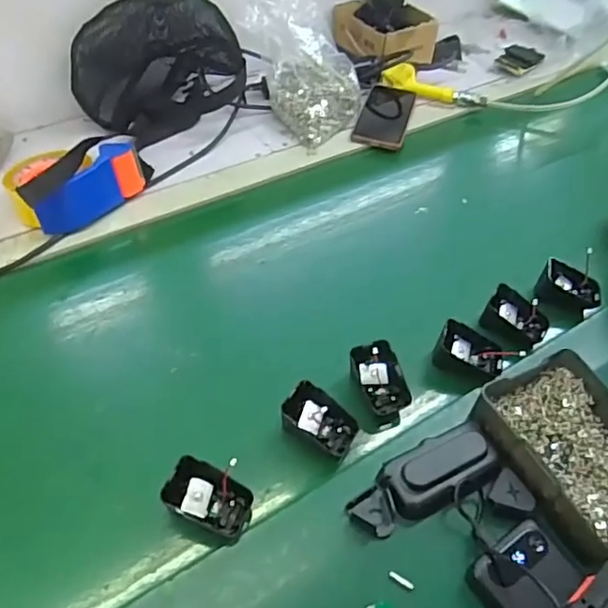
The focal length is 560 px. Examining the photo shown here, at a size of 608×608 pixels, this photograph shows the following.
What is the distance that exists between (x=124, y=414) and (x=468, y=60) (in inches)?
34.82

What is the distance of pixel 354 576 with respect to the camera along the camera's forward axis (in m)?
0.438

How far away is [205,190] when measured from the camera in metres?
0.765

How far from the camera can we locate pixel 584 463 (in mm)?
503

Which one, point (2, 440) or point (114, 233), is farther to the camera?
point (114, 233)

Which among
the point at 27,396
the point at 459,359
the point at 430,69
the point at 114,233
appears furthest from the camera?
the point at 430,69

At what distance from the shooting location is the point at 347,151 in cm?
83.6

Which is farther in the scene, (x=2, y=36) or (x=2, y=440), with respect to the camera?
(x=2, y=36)

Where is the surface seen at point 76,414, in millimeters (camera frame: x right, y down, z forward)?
(-264, 128, 656)

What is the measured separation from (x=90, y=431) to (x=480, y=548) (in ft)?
1.460

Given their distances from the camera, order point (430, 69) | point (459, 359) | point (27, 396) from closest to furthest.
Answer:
point (459, 359), point (27, 396), point (430, 69)

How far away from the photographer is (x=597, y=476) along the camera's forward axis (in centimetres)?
49.0

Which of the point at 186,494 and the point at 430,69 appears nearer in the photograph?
the point at 186,494

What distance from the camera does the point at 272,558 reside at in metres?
0.443

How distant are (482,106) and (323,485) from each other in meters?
0.732

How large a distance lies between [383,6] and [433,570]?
951 mm

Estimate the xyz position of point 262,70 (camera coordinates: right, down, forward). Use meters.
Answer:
(-0.070, -0.389, 0.941)

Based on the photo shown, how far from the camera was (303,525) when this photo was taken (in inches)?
18.11

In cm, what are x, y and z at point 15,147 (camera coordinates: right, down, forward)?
(-41.9, -22.7, 82.0)

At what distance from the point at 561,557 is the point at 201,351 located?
0.436 metres

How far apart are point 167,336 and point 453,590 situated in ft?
1.376

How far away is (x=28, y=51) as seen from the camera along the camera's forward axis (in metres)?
0.929

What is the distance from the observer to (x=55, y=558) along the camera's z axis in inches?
24.37
